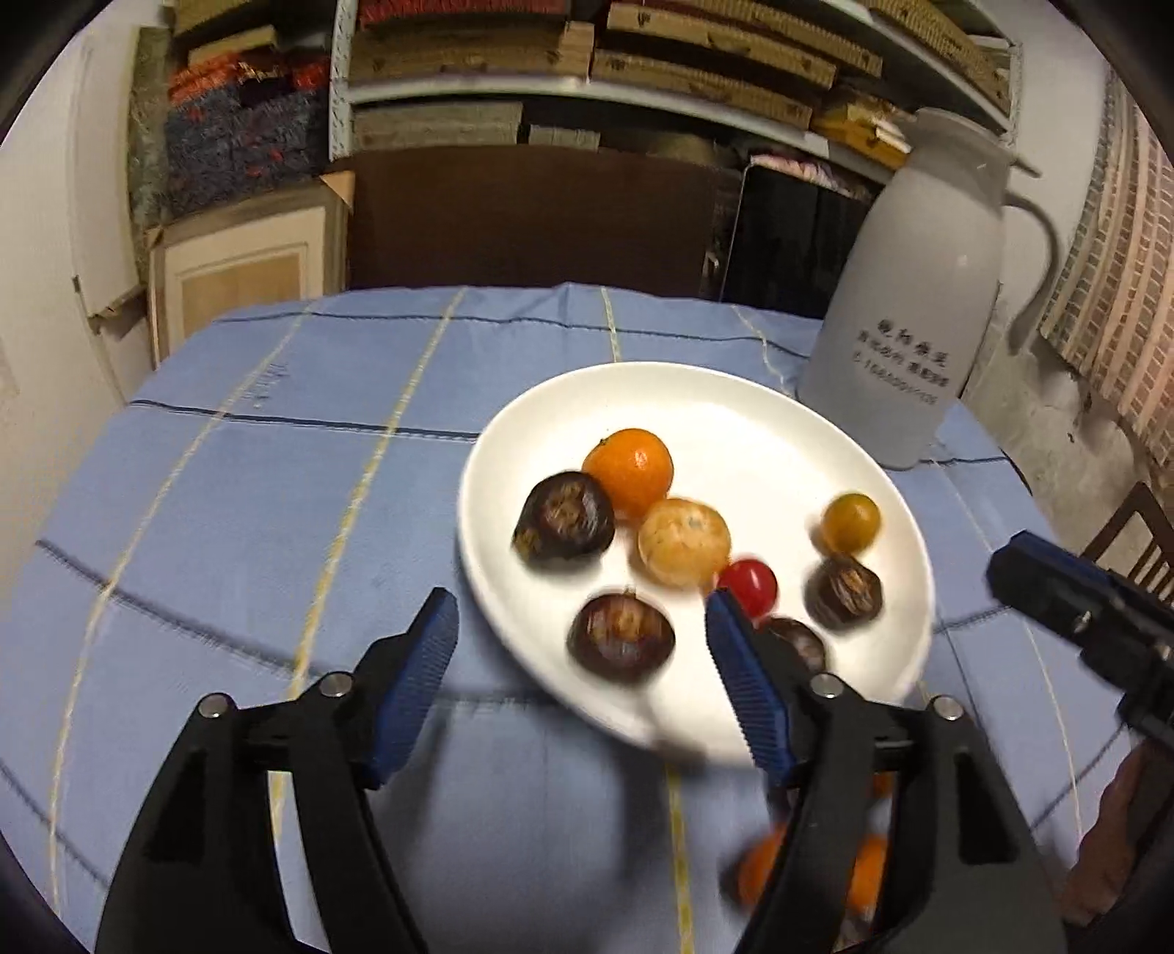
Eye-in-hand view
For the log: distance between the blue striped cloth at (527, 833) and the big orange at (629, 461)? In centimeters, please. Approximately 16.4 cm.
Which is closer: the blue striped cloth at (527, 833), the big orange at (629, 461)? Pretty sure it's the blue striped cloth.
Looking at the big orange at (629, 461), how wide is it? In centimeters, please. Just about 3.6 cm.
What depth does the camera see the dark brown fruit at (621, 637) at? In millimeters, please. The dark brown fruit at (621, 637) sits about 161 mm away.
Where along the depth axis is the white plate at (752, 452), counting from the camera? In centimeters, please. It's roughly 28.9 cm from the lens.
